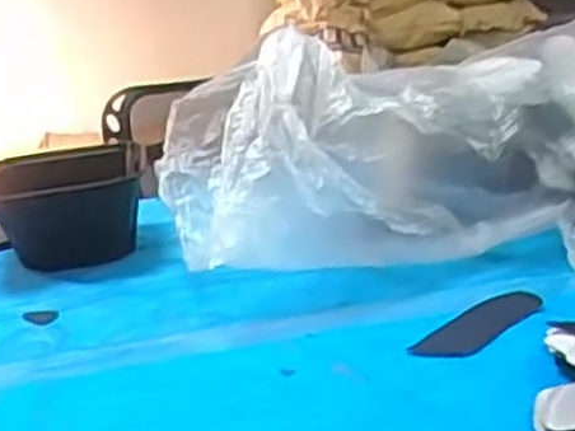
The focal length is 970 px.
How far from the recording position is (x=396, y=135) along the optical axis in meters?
1.02

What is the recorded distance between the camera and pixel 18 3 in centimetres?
276.4

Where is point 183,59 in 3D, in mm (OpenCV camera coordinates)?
(-282, -428, 2714)

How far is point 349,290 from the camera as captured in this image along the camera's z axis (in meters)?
0.87

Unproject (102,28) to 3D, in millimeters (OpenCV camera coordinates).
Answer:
(-509, -516, 2760)

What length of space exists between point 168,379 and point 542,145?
1.241 feet

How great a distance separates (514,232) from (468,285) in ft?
0.27

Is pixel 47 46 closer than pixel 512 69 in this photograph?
No

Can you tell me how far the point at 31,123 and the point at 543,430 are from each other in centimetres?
242.6

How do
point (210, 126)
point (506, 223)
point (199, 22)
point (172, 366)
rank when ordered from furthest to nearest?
point (199, 22)
point (210, 126)
point (506, 223)
point (172, 366)

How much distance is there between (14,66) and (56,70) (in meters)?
0.11

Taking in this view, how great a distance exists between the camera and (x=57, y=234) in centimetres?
96.4

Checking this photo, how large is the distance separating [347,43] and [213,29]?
43.7 cm

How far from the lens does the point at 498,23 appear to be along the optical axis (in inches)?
89.75

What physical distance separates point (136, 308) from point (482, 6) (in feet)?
5.38

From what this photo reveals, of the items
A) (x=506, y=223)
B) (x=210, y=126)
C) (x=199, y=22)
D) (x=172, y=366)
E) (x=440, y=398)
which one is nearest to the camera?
(x=440, y=398)

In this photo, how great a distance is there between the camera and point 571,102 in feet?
2.80

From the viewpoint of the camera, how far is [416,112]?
33.93 inches

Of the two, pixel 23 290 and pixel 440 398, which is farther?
pixel 23 290

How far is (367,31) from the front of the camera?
93.07 inches

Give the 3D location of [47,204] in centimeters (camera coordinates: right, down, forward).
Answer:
(-22.8, -1.1, 95.2)

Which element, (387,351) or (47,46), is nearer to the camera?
(387,351)

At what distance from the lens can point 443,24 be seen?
7.679ft
